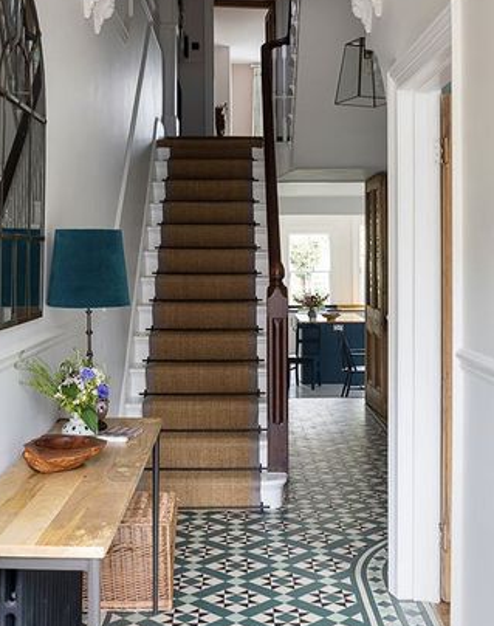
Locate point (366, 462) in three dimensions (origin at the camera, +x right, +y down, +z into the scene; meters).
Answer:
(0.89, 1.11, 6.25)

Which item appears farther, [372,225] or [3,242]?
[372,225]

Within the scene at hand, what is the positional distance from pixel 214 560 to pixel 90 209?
185 centimetres

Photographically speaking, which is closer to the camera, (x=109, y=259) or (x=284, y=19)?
(x=109, y=259)

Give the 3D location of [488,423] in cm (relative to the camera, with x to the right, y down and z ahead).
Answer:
(68, 31, 236)

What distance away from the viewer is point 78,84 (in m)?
3.84

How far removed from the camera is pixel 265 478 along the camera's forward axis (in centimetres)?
506

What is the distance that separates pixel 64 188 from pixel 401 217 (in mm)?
1432

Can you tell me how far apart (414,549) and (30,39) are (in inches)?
99.4

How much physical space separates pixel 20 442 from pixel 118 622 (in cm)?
103

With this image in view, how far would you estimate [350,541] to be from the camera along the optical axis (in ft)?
14.5

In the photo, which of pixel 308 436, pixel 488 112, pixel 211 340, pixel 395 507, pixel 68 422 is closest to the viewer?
pixel 488 112

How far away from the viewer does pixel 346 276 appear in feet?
43.9

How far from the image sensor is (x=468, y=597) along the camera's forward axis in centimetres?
258

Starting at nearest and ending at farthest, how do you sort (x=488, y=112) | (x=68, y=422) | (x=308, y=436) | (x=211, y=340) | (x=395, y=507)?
(x=488, y=112) < (x=68, y=422) < (x=395, y=507) < (x=211, y=340) < (x=308, y=436)

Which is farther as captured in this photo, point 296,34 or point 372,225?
point 372,225

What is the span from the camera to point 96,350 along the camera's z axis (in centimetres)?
441

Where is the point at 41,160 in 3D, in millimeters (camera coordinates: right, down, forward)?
(-741, -548, 3053)

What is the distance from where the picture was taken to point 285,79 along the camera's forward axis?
7.89 metres

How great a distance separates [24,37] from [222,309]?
346 cm

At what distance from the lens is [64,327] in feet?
11.7

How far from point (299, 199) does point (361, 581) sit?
9837mm

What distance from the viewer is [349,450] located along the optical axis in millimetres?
6696
